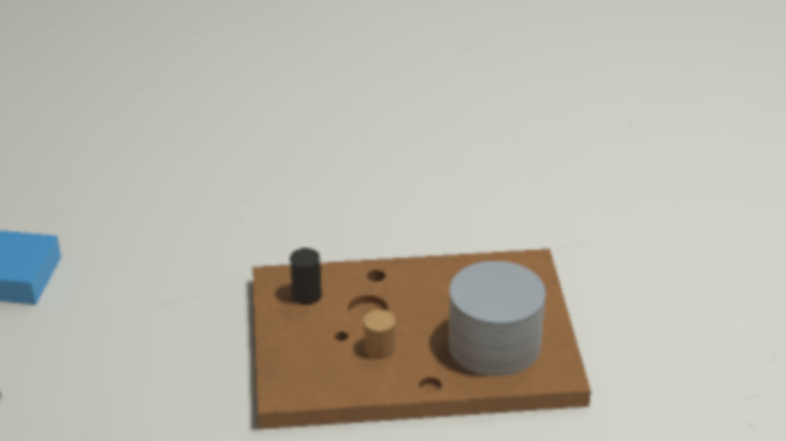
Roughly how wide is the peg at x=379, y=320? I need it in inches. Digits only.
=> 0.6
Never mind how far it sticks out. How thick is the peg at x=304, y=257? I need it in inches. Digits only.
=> 0.6
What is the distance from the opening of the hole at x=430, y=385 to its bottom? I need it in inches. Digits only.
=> 0.2
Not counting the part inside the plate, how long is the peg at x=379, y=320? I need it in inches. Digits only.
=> 0.8
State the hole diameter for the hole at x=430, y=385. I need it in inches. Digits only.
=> 0.5
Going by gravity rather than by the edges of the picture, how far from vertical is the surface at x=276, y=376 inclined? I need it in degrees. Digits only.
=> 90
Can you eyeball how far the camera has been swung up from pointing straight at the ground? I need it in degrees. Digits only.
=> 53
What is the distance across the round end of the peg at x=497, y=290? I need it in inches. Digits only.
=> 1.9
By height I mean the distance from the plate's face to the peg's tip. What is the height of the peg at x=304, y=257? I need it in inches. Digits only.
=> 1.1
